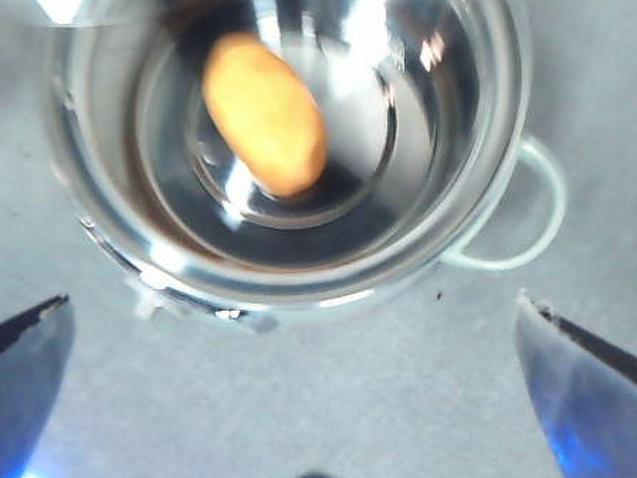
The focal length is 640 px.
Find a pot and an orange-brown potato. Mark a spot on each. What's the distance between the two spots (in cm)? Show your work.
Pot: at (495, 107), depth ≈ 31.8 cm
Orange-brown potato: at (264, 119), depth ≈ 33.9 cm
Offset in the image plane ≈ 11.7 cm
Depth offset = 33.9 - 31.8 = 2.1 cm
Distance = √(offset in the image plane² + depth offset²) = √(11.7² + 2.1²) = 11.9 cm
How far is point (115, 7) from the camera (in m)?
0.357
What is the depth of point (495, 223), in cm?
43.8
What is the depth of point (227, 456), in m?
0.411
